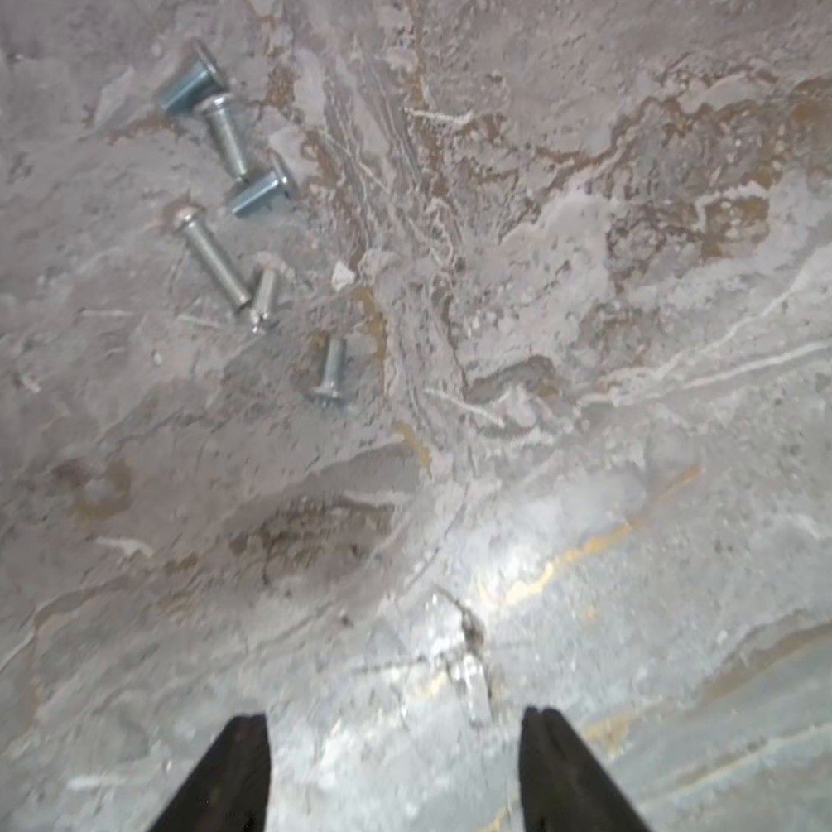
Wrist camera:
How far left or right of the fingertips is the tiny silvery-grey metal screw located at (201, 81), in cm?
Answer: 4.2cm to the left, more or less.
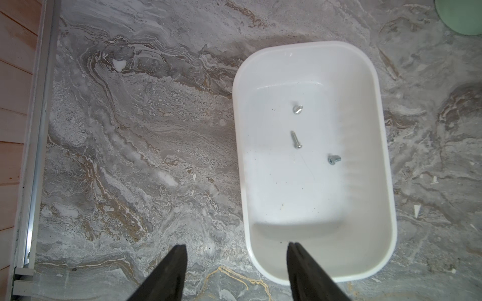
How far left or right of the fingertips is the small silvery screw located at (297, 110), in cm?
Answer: 8.6cm to the right, more or less.
